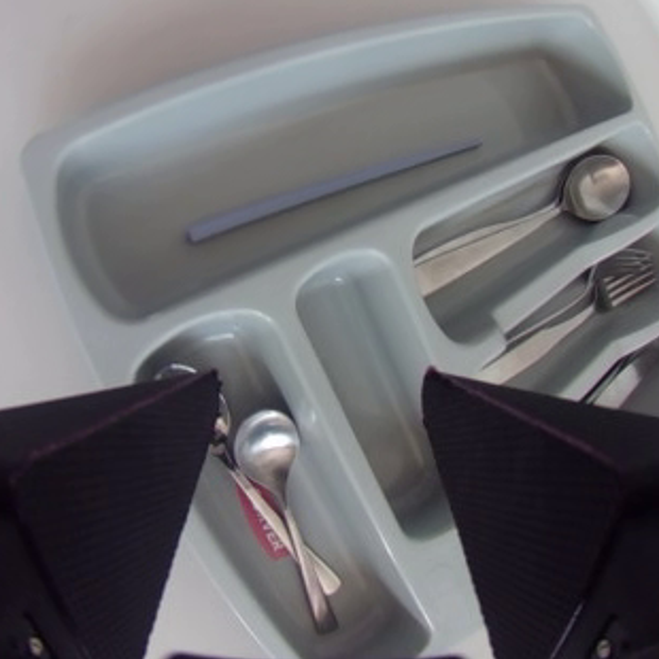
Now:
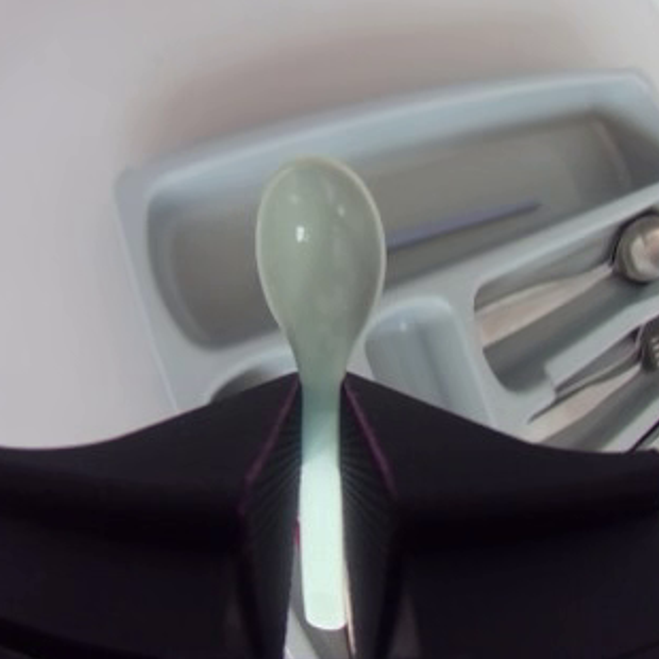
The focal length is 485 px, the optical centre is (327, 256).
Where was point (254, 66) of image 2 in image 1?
[169, 15]
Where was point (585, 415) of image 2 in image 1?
[537, 361]
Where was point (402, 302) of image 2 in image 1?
[335, 256]
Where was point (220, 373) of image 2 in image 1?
[144, 345]
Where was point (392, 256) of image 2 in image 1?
[323, 205]
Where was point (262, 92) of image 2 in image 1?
[178, 41]
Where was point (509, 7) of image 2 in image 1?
out of view
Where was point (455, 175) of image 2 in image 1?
[388, 116]
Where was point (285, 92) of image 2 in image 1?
[203, 39]
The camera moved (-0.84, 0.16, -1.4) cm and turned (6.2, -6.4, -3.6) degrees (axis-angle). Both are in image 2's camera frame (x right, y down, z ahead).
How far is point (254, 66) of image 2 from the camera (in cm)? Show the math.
In image 1: (169, 15)
Lens distortion: too large to triangulate
Depth: about 25.6 cm
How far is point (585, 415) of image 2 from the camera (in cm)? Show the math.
In image 1: (537, 361)
Lens distortion: too large to triangulate
Depth: about 25.1 cm
